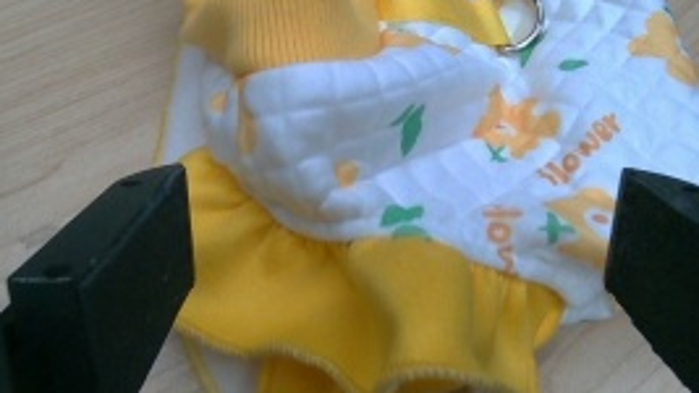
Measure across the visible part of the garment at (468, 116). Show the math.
Real size ≈ 15.6 cm
Edge pixels: (157, 155), (698, 88)
Size in the image = √((698 - 157)² + (155 - 88)²) = 545 px
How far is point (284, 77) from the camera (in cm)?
11.7
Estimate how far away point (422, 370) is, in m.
0.089
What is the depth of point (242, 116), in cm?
12.5
